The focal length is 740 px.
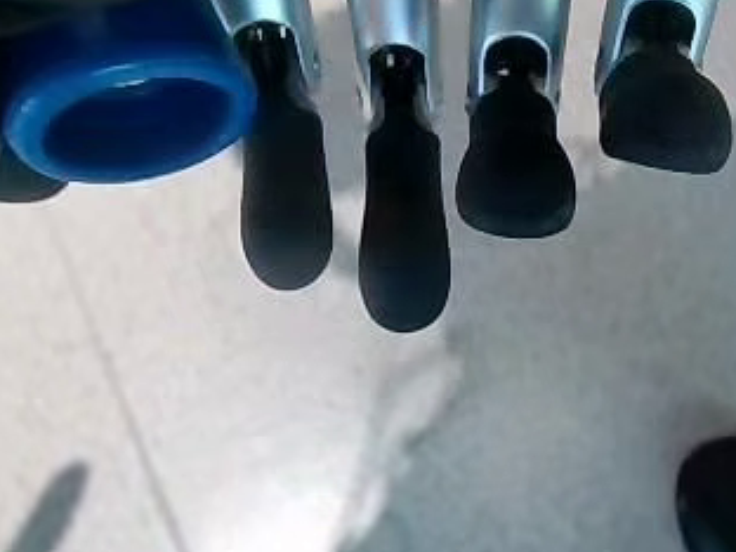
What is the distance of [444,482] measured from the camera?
15.93 inches

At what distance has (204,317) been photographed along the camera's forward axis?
0.411 meters

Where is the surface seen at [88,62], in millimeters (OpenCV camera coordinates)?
(-28, -21, 76)

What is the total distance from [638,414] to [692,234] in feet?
0.347

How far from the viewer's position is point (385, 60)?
0.133m

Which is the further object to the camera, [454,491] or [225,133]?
[454,491]

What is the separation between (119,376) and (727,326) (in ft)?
1.093

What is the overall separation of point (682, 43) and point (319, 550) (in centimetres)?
34.4

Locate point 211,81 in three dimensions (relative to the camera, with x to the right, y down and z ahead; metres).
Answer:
(-0.016, -0.020, 0.077)

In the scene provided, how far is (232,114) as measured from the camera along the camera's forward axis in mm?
91

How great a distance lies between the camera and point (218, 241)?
0.414 meters

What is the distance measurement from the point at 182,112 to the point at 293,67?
0.041 m

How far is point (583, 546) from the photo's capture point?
0.399 metres

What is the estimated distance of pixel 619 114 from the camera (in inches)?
4.46

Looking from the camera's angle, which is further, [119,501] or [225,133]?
[119,501]

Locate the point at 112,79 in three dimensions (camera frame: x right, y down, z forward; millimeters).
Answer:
(-26, -20, 78)

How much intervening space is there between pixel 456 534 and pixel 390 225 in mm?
318

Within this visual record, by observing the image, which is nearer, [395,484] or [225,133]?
[225,133]

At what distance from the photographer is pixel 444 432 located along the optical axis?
0.407 meters

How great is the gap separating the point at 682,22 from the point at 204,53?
84 millimetres

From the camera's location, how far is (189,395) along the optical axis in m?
0.408
